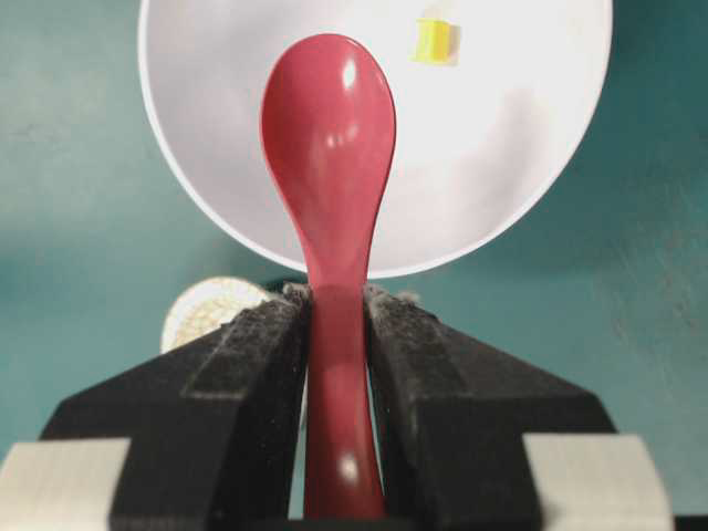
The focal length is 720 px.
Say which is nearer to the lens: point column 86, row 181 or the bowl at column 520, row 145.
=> the bowl at column 520, row 145
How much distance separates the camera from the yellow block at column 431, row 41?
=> around 25.6 cm
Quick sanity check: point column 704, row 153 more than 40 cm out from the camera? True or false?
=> false
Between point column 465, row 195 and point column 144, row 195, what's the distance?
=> around 15.2 cm
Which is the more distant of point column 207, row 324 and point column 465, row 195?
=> point column 207, row 324
